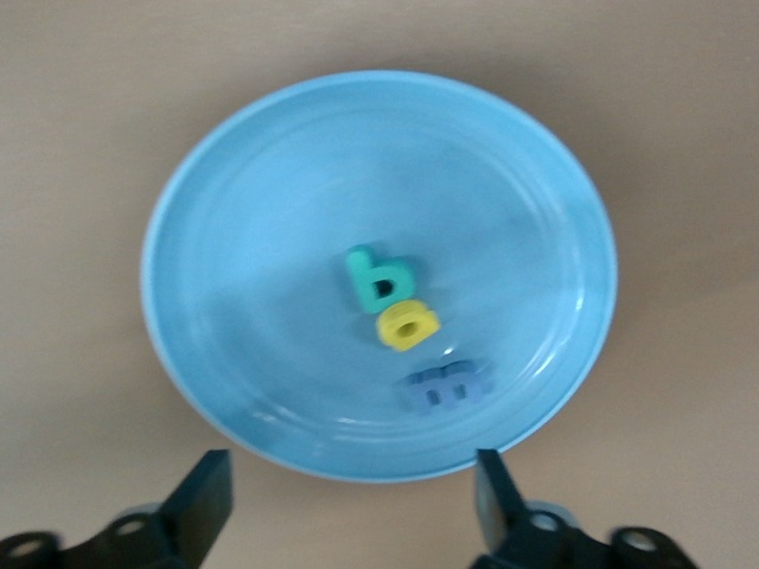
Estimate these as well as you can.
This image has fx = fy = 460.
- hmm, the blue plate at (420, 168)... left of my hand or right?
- Right.
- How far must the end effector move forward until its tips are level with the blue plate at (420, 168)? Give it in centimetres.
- 3 cm.
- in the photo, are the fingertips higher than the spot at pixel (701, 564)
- Yes.
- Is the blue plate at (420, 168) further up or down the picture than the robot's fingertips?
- Up.
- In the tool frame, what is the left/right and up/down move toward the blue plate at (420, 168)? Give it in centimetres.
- 2 cm right, 11 cm up.
